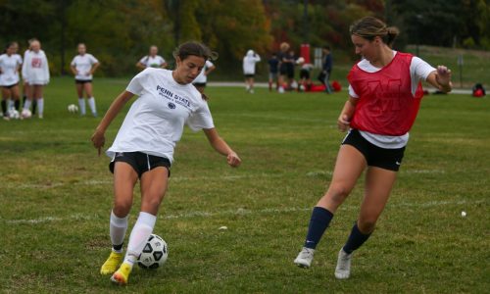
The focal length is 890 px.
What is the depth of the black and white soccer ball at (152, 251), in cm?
699.0
